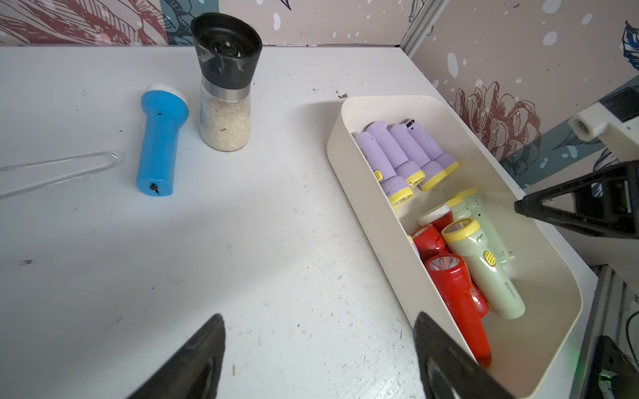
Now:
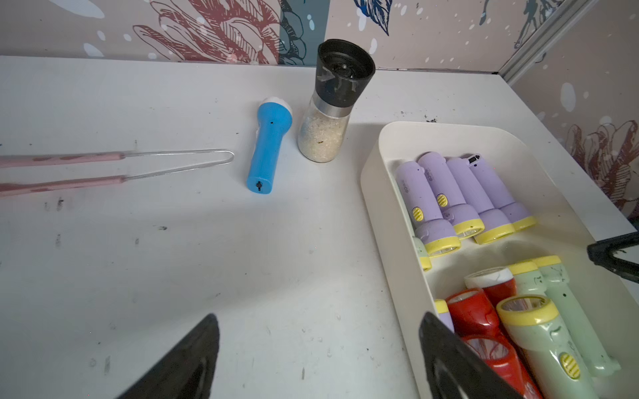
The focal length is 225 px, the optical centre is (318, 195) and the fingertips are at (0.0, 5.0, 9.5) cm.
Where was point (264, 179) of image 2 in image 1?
[158, 180]
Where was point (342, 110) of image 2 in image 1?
[237, 92]
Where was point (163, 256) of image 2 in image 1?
[32, 295]
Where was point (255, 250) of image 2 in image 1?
[163, 260]
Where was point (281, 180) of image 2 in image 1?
[185, 177]
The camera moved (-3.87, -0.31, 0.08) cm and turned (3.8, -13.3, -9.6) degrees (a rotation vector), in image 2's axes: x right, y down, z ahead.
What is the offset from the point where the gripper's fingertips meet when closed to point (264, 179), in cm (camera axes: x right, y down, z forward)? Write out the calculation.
Match in image 1: (158, 180)
Lens distortion: small
With the camera's turn undone = (158, 180) rotated by (-3.8, 13.3, 9.6) degrees = (230, 177)
Disparity in x = 230 − 264 = -34 px
Pixels from centre = 230 − 318 = -88 px
Depth = (focal length × move right − pixels from centre × move ahead) ÷ disparity = (225 × (-3.87) − (-88) × 0.08) ÷ (-34) = (-870.75 − (-7.04)) ÷ (-34) = -863.71 ÷ (-34) = 25.4 cm
Right of the camera = (x − centre x) × depth ÷ focal length = (264 − 318) × 25.4 ÷ 225 = -6.1 cm
Down from the camera = (y − centre y) × depth ÷ focal length = (179 − 195) × 25.4 ÷ 225 = -1.8 cm
Offset = (right, down, depth) − fingertips = (-6.1, -1.8, 25.4) − (0.0, 5.0, 9.5) = (-6.1, -6.8, 15.9) cm
Would closing now pinch that exact spot? no
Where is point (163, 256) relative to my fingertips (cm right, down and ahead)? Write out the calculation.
Match in image 1: (32, 295)
Lens distortion: small
With the camera's turn undone = (32, 295) rotated by (-3.8, 13.3, 9.6) degrees = (125, 253)
Disparity in x = 125 − 163 = -38 px
Pixels from centre = 125 − 318 = -193 px
Depth = (focal length × move right − pixels from centre × move ahead) ÷ disparity = (225 × (-3.87) − (-193) × 0.08) ÷ (-38) = (-870.75 − (-15.44)) ÷ (-38) = -855.31 ÷ (-38) = 22.5 cm
Right of the camera ≈ -15.5 cm
Down from the camera ≈ 5.8 cm
Offset = (right, down, depth) − fingertips = (-15.5, 5.8, 22.5) − (0.0, 5.0, 9.5) = (-15.5, 0.8, 13.0) cm
Would closing now pinch that exact spot? no
